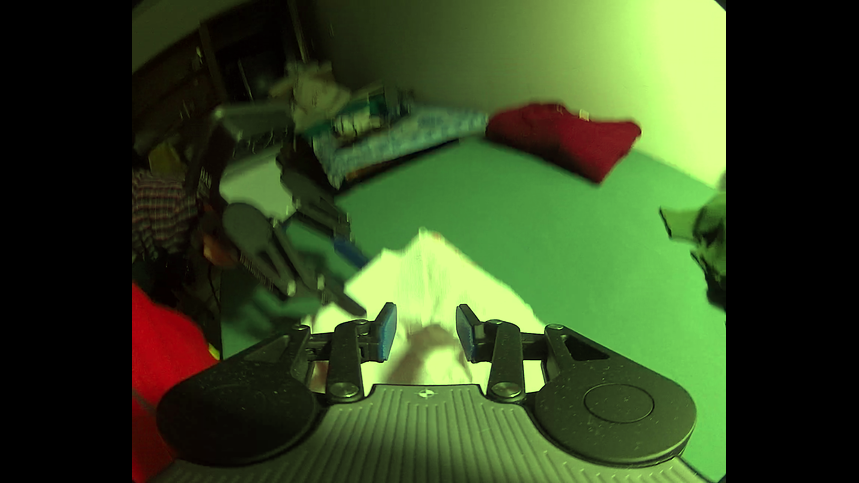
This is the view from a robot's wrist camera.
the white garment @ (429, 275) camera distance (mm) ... 225
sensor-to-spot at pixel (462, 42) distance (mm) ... 732
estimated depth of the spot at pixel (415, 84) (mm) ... 1053
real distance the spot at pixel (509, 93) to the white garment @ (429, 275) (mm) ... 723
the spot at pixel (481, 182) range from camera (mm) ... 383
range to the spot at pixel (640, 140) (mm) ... 421
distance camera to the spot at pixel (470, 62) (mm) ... 766
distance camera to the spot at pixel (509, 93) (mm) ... 717
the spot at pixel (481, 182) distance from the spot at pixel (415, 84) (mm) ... 900
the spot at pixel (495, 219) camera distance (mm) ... 324
